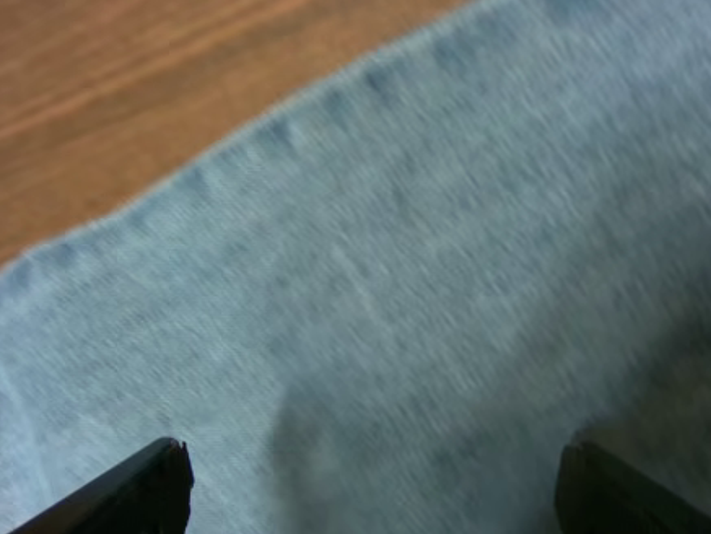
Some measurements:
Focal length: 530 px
Prompt: Guess how far point (223, 127) is from the lens. Report lengths in cm. No need to be exact.
Response: 14 cm, roughly.

Prompt: Distance of point (13, 510) from the lens? Report lengths in cm. No need to be exact.
Response: Somewhere near 16 cm.

Prompt: From the camera's viewpoint, is point (119, 61) closer in than point (485, 108)? (yes/no)
Response: No

Prompt: Work out how far point (223, 127) is from point (132, 316). Report lengths in cm. No need to be exact.
Response: Straight line: 6 cm.

